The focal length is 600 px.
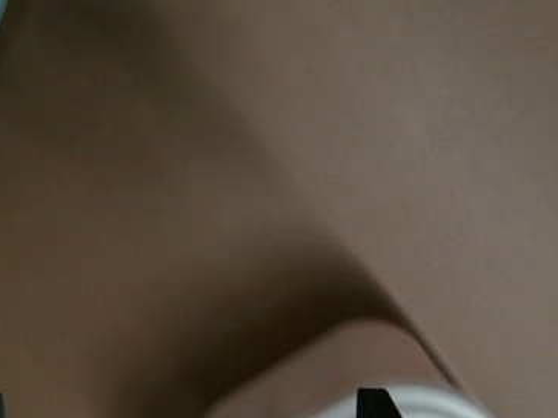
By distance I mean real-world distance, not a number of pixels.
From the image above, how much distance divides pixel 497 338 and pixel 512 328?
0.046 ft

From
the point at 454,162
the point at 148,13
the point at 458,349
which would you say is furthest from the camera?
the point at 458,349

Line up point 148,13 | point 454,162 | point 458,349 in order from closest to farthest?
point 148,13, point 454,162, point 458,349

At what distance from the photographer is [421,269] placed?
18.24 inches

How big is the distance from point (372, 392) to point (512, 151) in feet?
1.094

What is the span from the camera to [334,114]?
42.8 cm

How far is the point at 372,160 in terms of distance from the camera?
0.439 metres

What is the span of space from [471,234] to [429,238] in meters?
0.030

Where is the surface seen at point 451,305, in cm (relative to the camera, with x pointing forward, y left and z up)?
(47.2, -13.0, -7.3)

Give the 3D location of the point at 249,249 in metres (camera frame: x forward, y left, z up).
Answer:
(0.457, 0.023, -0.031)

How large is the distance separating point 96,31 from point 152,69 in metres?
0.049

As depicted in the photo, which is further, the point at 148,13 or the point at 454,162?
the point at 454,162

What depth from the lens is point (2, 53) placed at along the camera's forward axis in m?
0.411

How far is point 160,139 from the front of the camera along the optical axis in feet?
1.416

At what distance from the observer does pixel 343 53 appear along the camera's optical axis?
1.364 ft

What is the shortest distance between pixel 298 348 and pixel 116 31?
27.9 centimetres

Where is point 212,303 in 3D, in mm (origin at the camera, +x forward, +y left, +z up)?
(470, 53, -74)

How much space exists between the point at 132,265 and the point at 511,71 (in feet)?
1.015

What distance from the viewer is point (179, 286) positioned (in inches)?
18.34

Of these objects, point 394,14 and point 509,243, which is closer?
point 394,14

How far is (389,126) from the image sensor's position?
431 millimetres

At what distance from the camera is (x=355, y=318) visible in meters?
0.474

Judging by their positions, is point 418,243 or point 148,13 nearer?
point 148,13
